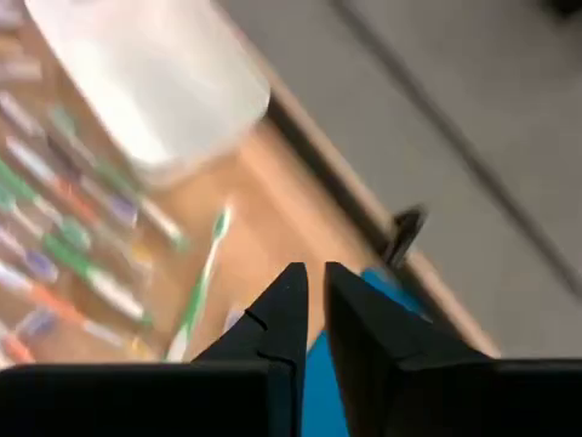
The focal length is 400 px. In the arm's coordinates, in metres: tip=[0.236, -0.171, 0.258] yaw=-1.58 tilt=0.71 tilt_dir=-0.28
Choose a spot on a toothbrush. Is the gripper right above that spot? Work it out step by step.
Toothbrush: at (194, 310)
Spot straight below the gripper: (228, 327)
Error right in the picture ≈ -0.031 m
Error up in the picture ≈ 0.015 m
Picture right, in the arm's axes = (cos(yaw), sin(yaw)) = (cos(-1.58), sin(-1.58)) = (-0.009, -1.000)
Picture up, in the arm's axes = (-sin(yaw), cos(yaw)) = (1.000, -0.009)
Move = error right × picture right + error up × picture up = -0.031 × (-0.009, -1.000) + 0.015 × (1.000, -0.009) = (0.015, 0.031) m
New position = tip + move = (0.236, -0.171) + (0.015, 0.031) = (0.251, -0.140) m
Length of the move = √(0.015² + 0.031²) = 0.034 m
Lined up (within 0.02 m)? 0.034 ≥ 0.02, so no
